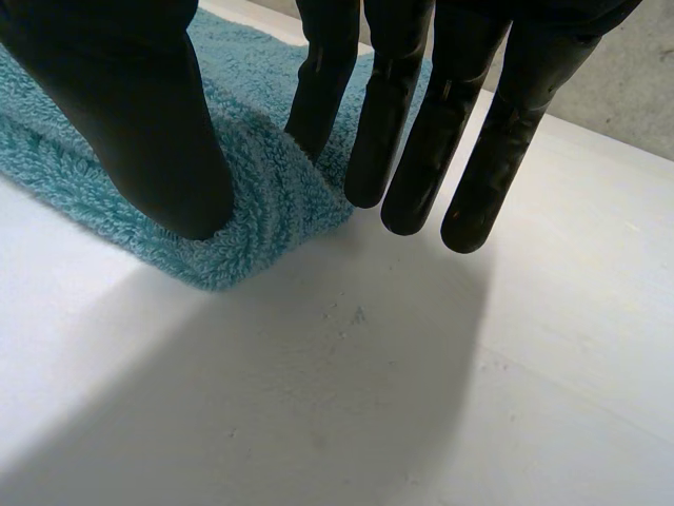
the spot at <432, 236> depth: 0.322 m
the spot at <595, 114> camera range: 0.547 m
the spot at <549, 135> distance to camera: 0.493 m
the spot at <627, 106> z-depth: 0.530 m
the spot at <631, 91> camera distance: 0.521 m
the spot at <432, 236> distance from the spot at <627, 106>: 0.407 m
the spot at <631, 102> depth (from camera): 0.527 m
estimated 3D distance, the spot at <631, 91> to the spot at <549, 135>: 0.139 m
